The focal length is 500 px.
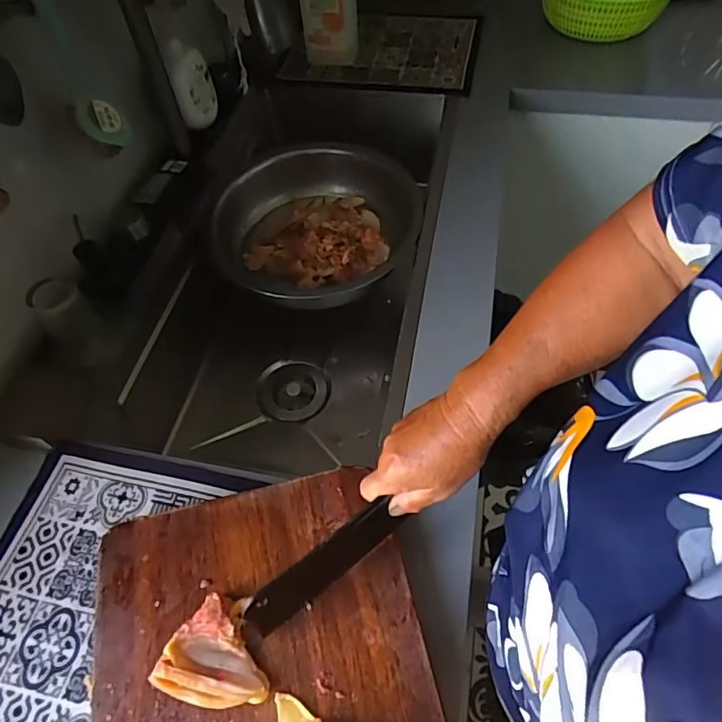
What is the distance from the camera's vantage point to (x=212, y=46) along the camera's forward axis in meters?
0.870

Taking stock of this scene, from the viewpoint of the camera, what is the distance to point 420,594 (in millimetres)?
1194

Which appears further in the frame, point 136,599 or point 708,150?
point 136,599

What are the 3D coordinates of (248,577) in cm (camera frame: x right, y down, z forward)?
(-10.3, 19.8, 46.0)

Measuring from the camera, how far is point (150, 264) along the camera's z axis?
2.335 ft

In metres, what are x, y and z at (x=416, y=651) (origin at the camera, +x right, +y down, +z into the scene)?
(0.046, 0.242, 0.420)

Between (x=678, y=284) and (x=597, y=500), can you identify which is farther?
(x=678, y=284)

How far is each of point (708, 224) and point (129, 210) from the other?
673 millimetres

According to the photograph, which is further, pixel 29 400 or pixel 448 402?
pixel 29 400

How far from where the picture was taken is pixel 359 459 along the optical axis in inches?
29.60

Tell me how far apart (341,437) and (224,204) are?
1.450 feet

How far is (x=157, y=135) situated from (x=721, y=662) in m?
0.904

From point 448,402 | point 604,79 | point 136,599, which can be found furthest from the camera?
point 604,79

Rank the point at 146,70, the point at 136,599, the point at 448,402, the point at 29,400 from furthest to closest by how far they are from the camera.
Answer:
1. the point at 146,70
2. the point at 29,400
3. the point at 136,599
4. the point at 448,402

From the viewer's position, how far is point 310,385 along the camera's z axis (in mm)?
879

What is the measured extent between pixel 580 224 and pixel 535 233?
0.100 metres

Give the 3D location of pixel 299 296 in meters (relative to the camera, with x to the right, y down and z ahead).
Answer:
(-0.086, -0.090, 0.707)

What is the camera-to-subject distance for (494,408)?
1.220ft

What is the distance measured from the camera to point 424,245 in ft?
2.378

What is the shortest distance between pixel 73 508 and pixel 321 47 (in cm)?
88.1

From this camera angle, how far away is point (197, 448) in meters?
0.788

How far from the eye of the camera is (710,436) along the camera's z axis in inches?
8.11

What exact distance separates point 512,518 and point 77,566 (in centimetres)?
43.0
